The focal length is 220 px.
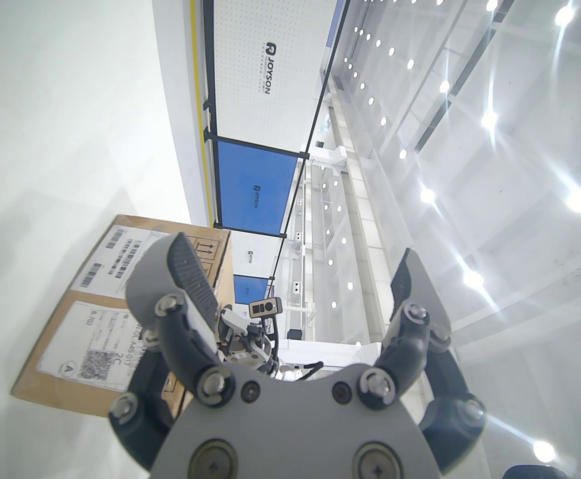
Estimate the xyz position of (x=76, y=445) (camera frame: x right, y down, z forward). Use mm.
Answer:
(-273, 254, 230)

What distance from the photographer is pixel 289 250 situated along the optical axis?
715.0 cm

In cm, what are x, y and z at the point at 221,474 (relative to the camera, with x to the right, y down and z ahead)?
(-1.6, 5.1, 4.3)

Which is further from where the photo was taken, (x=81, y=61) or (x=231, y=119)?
(x=231, y=119)

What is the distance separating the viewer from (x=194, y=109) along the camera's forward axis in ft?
6.492

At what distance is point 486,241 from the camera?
3615 mm

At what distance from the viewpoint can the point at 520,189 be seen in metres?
3.200

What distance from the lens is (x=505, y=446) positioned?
268.2 centimetres

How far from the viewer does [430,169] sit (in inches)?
192.65

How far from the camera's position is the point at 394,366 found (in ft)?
0.213

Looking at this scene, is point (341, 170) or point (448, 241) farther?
point (341, 170)

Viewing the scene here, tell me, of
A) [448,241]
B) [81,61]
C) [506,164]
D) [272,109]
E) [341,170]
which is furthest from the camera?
[341,170]

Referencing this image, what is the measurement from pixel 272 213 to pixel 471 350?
404.1 cm

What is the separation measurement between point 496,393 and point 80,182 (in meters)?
4.969

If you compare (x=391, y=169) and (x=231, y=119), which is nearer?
(x=231, y=119)

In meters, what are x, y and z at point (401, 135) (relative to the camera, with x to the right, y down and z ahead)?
(2.802, -2.795, 5.737)

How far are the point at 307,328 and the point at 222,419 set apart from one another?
7008 mm

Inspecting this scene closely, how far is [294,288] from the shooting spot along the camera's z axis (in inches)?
267.35

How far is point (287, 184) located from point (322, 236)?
4945mm

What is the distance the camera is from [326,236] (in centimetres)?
747.5

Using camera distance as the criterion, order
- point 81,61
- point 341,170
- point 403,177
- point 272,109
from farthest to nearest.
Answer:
point 341,170 → point 403,177 → point 272,109 → point 81,61

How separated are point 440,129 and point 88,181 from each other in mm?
6162

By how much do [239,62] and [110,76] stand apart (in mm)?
2112
